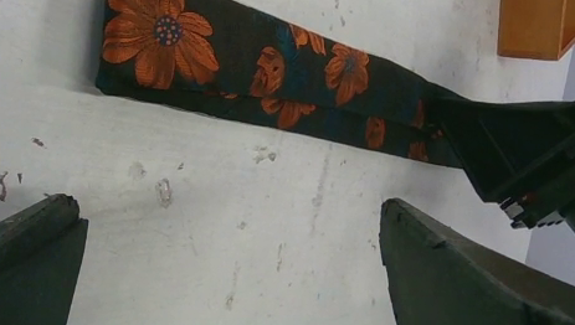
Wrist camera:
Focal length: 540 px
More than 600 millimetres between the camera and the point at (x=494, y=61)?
No.

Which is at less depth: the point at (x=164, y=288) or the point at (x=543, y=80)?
point at (x=164, y=288)

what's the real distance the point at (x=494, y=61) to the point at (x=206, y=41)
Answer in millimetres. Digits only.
365

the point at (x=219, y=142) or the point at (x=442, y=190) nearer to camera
point at (x=219, y=142)

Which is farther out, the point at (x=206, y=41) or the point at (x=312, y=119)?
point at (x=312, y=119)

